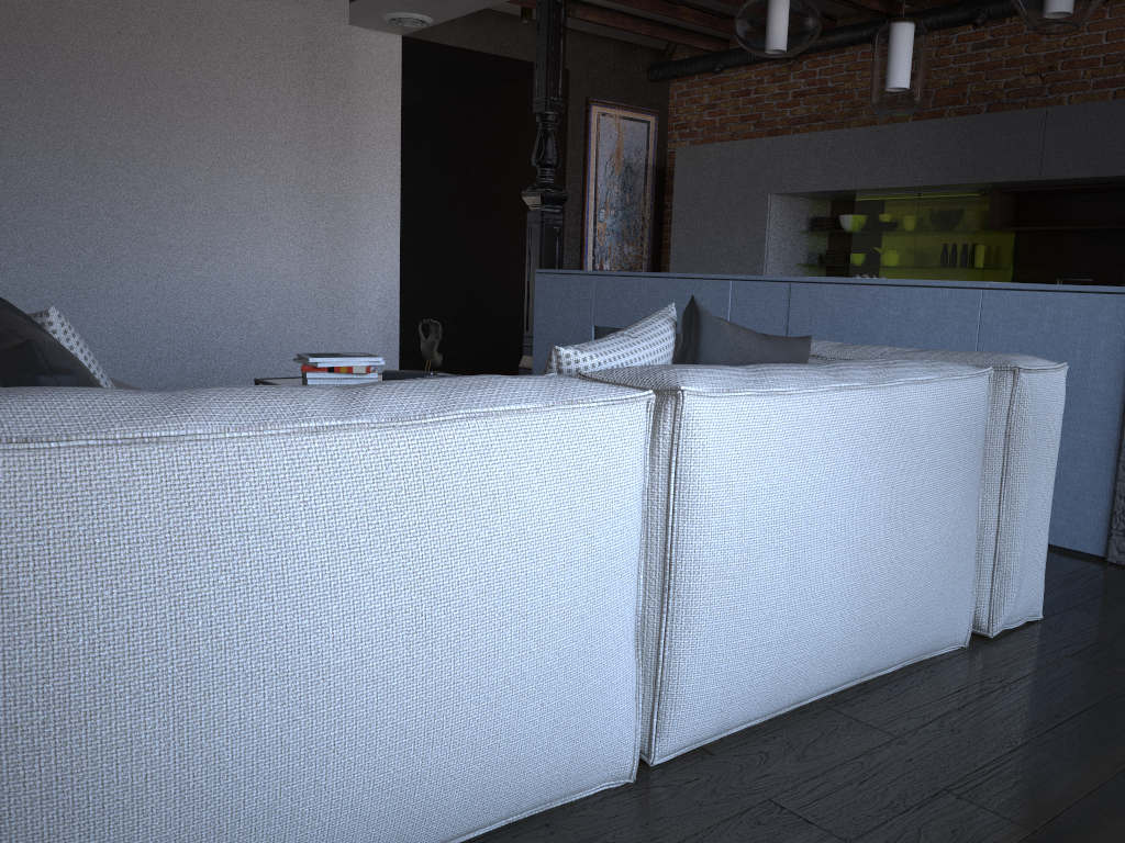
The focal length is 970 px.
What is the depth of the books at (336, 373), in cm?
352.1
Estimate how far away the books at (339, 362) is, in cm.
351.3
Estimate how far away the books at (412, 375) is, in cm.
371.8
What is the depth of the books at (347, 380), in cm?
352.5
